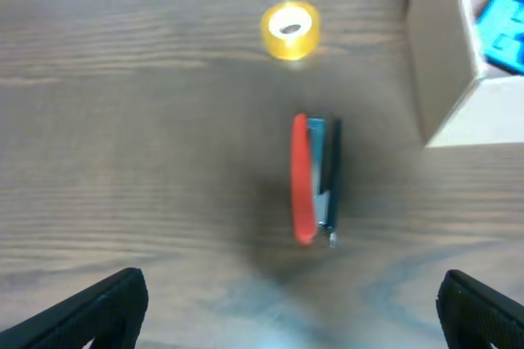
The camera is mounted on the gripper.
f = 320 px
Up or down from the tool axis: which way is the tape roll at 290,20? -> up
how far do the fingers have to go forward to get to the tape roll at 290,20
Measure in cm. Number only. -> 25.6
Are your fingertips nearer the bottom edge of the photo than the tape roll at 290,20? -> yes
